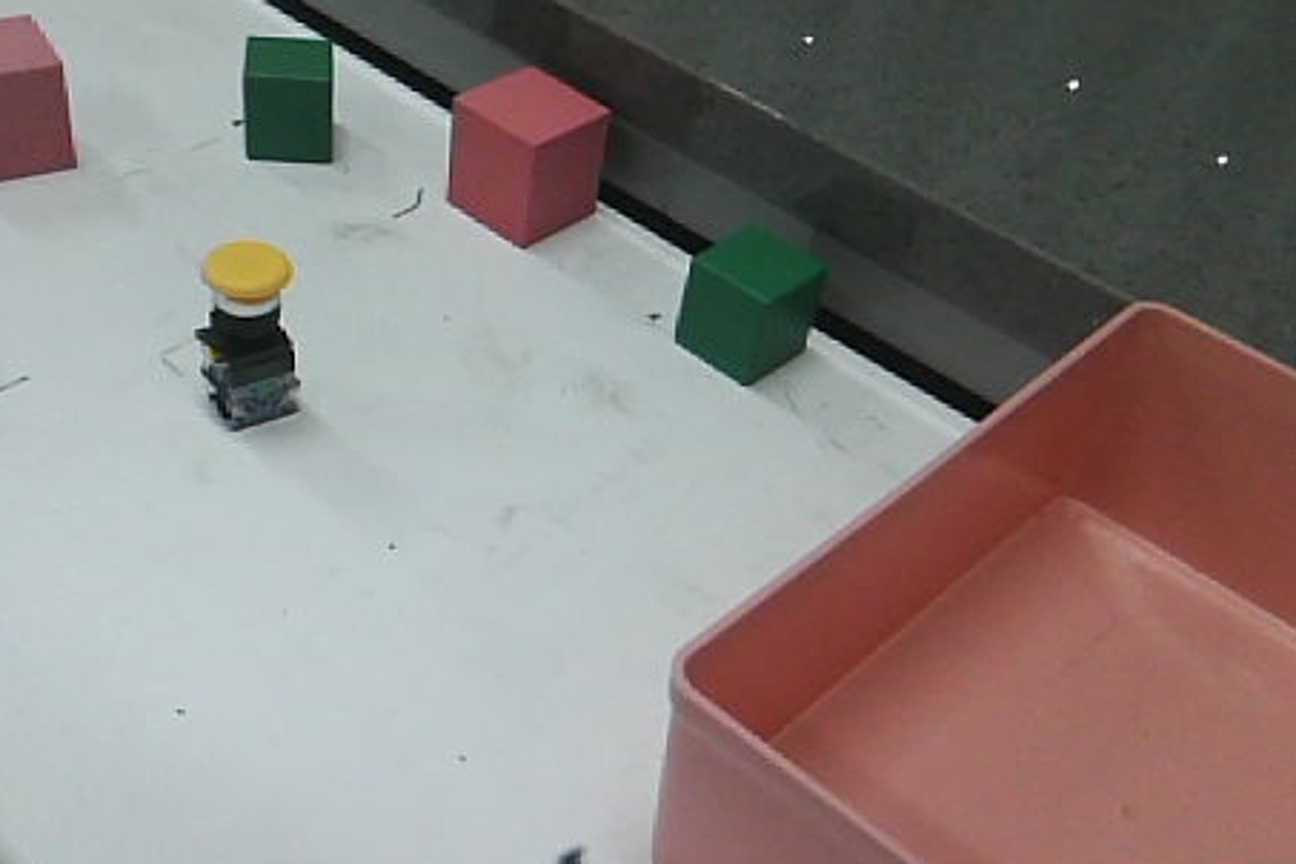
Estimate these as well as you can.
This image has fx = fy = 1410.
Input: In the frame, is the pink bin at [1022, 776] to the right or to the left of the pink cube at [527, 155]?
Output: Right
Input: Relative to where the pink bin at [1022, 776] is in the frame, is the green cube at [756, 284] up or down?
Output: Up
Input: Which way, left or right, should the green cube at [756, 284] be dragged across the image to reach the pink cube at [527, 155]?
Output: Left
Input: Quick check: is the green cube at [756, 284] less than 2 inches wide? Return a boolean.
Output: False
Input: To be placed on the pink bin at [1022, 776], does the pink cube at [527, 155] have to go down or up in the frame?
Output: Down
